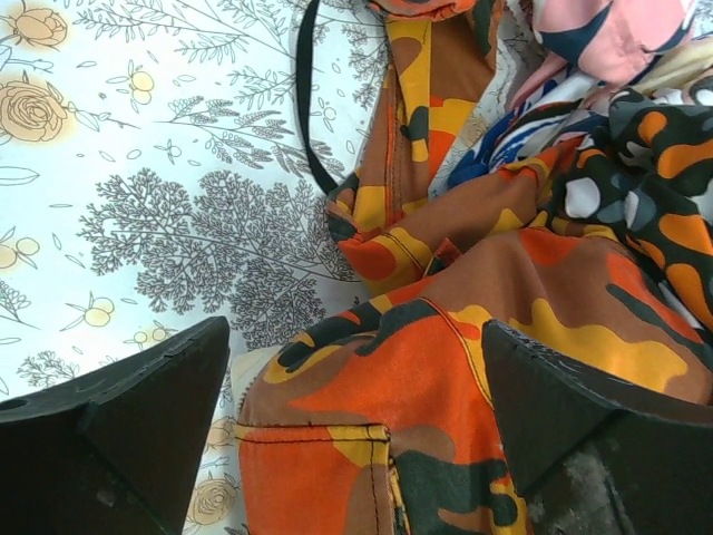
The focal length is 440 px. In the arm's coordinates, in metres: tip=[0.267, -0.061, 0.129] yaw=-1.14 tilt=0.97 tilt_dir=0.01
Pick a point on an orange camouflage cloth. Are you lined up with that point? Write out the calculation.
Orange camouflage cloth: pixel (368, 429)
Where the gripper would land if it went straight down: (249, 300)
Error right in the picture ≈ 0.024 m
Error up in the picture ≈ -0.048 m
Picture right, in the arm's axes = (cos(yaw), sin(yaw)) = (cos(-1.14), sin(-1.14)) = (0.418, -0.909)
Picture up, in the arm's axes = (-sin(yaw), cos(yaw)) = (0.909, 0.418)
Move = error right × picture right + error up × picture up = 0.024 × (0.418, -0.909) + (-0.048) × (0.909, 0.418) = (-0.034, -0.042) m
Goal = tip + move = (0.267, -0.061) + (-0.034, -0.042) = (0.233, -0.103) m
Distance to move = √((-0.034)² + (-0.042)²) = 0.054 m
Lined up (within 0.02 m)? 0.054 ≥ 0.02, so no
